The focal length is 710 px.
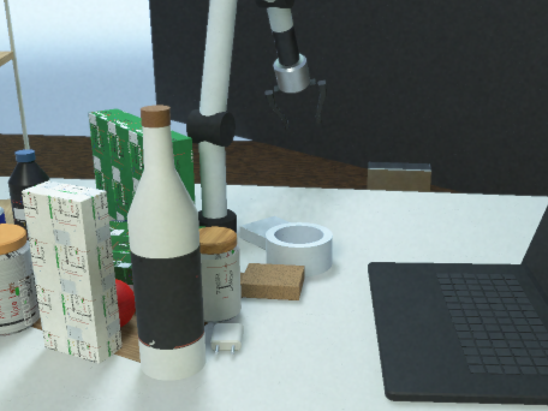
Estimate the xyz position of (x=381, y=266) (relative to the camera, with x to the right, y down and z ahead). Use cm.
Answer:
(16.1, 9.1, 105.6)

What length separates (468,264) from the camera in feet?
3.468

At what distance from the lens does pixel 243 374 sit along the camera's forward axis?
0.807m

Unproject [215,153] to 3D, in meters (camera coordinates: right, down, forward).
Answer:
(-0.094, -0.084, 1.155)

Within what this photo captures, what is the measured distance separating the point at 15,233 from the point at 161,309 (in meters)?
0.249

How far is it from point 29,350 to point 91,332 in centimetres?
10.3

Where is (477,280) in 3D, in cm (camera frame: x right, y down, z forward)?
(29.0, 10.7, 100.6)

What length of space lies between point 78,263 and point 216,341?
188mm

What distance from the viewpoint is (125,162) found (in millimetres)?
1192

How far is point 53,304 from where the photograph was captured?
0.835 metres

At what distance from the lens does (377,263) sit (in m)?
1.065

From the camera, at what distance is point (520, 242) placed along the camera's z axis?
46.05 inches

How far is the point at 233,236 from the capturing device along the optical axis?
904 millimetres

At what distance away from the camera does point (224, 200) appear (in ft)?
3.902

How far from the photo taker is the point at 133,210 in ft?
2.452
